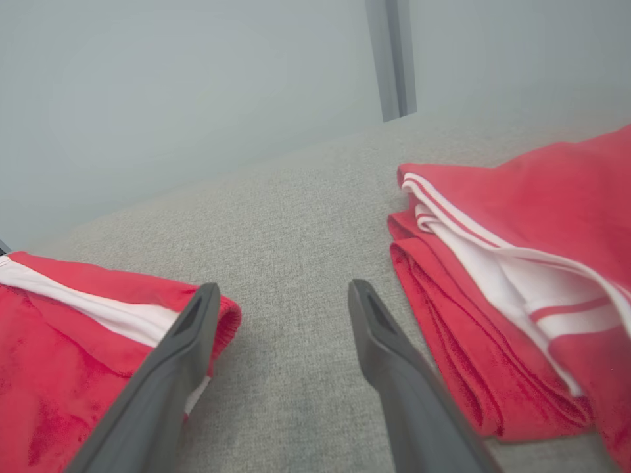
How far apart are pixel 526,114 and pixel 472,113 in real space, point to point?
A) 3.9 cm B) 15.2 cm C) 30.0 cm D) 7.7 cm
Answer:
A
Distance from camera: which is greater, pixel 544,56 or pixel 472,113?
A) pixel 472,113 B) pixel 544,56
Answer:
B
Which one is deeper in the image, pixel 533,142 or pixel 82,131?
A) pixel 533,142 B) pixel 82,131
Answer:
B
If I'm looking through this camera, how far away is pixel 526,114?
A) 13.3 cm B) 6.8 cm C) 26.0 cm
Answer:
C
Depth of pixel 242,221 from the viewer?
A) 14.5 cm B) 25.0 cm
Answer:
B
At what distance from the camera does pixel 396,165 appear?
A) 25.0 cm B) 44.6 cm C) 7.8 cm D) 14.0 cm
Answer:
A
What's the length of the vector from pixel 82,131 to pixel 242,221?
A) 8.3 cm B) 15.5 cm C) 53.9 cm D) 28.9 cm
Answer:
C
